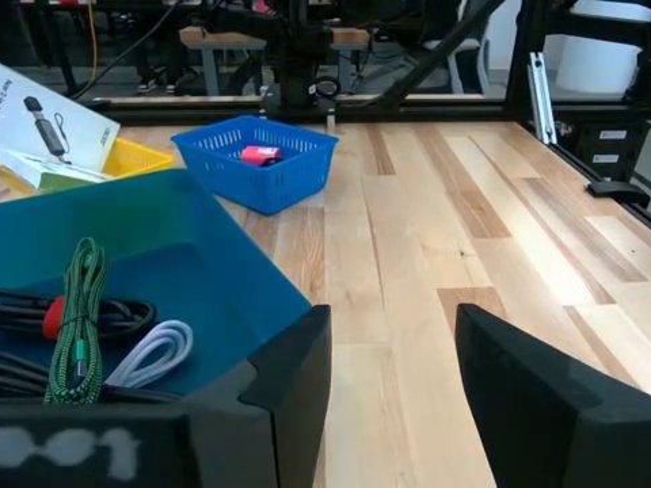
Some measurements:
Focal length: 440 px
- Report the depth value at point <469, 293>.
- The camera is 34.6 centimetres from point <469, 293>.
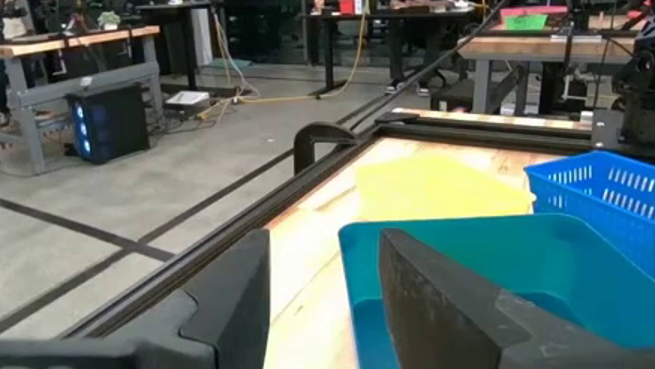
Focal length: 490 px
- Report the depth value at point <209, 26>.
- The camera is 491.9 centimetres from point <209, 26>.
